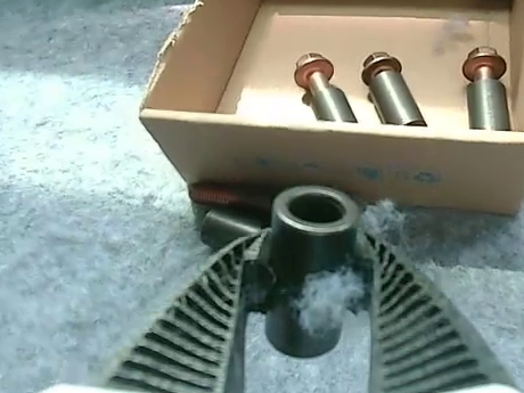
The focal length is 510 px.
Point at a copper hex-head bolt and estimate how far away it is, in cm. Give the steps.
Position in the image: (482, 65)
Endpoints: (463, 65), (505, 61)
Apparent span = √((505 - 463)² + (65 - 61)²) = 42 px
Physical span ≈ 1.9 cm
Depth = focal length · physical span / apparent span = 510 · 1.9 / 42 = 23.1 cm
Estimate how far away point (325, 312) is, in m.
0.109
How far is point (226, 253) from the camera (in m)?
0.112
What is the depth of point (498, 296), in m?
0.194
